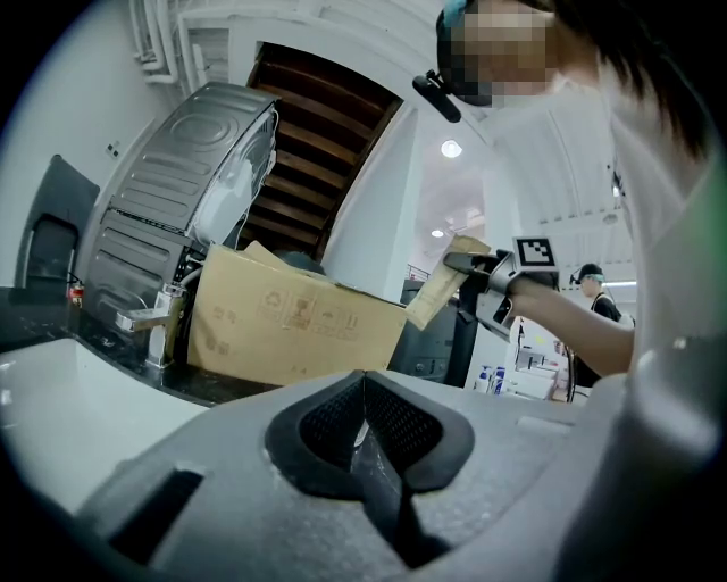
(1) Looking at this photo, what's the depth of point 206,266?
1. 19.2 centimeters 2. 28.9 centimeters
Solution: 2.
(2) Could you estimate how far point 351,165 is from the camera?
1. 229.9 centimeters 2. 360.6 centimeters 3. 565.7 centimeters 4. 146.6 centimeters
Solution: 4.
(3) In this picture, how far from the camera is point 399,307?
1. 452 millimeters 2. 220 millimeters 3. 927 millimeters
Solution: 1.
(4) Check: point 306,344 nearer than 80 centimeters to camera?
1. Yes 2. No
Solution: 1.
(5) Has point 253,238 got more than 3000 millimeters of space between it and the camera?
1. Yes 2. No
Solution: 2.
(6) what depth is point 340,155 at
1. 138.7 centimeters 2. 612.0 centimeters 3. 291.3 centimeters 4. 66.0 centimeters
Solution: 1.
